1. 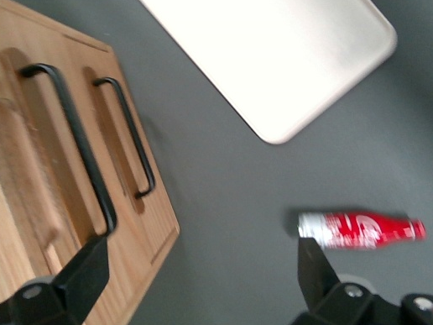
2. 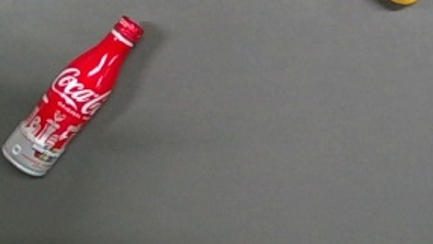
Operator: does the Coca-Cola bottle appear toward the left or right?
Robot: left
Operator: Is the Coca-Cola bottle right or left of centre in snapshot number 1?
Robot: right
